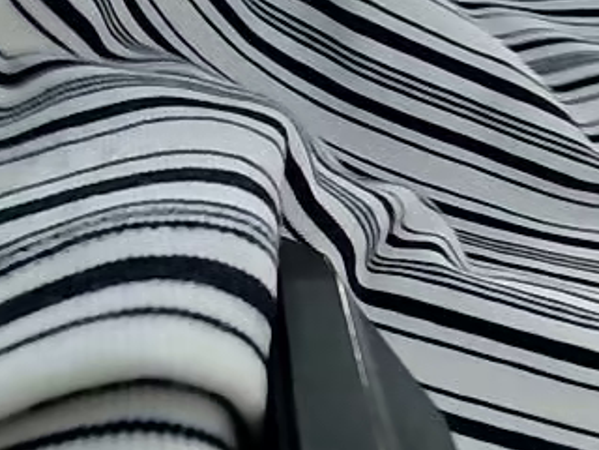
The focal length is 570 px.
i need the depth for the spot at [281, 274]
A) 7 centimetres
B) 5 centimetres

A

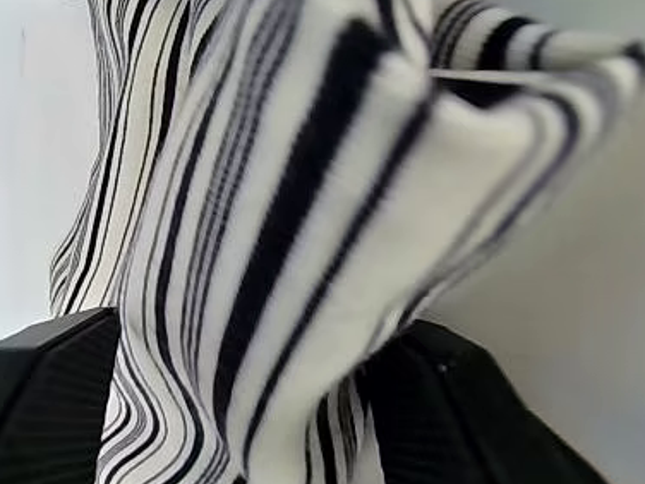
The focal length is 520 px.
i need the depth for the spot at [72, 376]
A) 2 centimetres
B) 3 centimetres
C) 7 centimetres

C

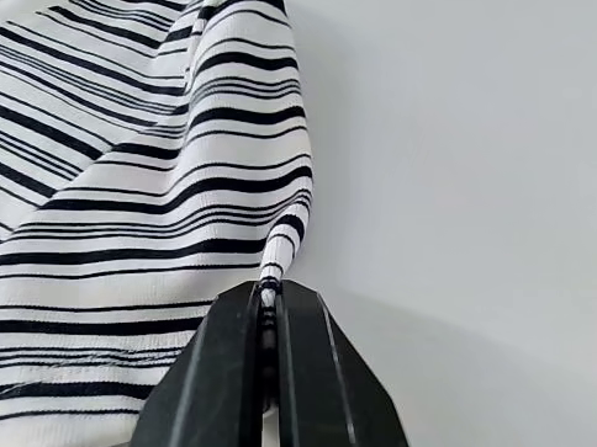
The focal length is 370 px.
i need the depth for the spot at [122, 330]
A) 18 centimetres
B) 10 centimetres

B

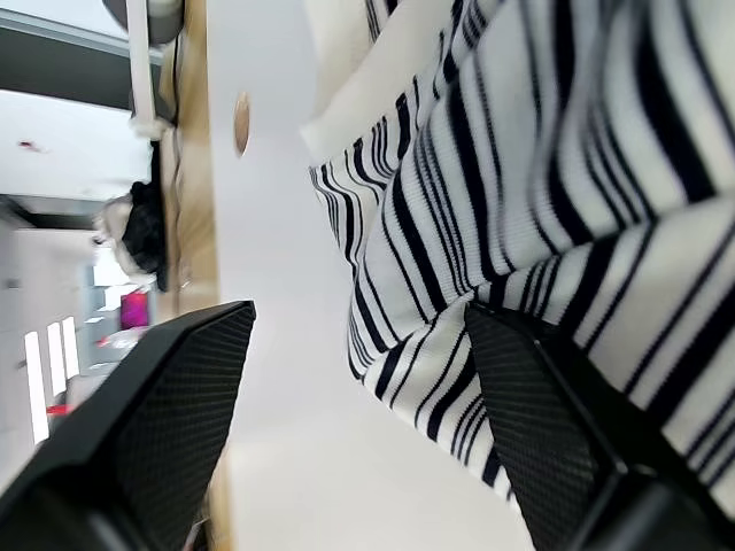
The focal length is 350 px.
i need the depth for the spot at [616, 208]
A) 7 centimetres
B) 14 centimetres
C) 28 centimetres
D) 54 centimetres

A

